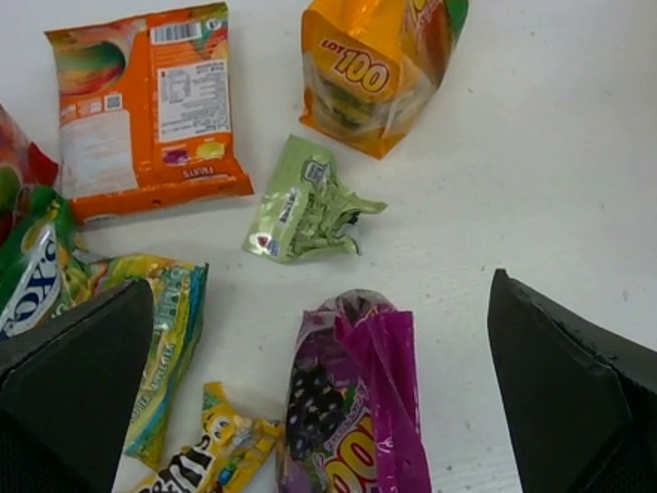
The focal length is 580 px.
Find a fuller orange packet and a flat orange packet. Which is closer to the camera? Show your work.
Fuller orange packet: at (389, 29), depth ≈ 29.7 cm
Flat orange packet: at (151, 109), depth ≈ 39.8 cm
Compare the depths: 29.7 < 39.8
Closer to the camera: fuller orange packet
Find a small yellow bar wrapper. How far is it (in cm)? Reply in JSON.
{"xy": [189, 490], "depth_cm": 33.4}
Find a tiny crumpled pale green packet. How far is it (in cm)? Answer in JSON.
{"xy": [300, 206], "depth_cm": 41.0}
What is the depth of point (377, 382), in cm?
24.3
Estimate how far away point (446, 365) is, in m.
0.390
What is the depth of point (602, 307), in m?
0.403
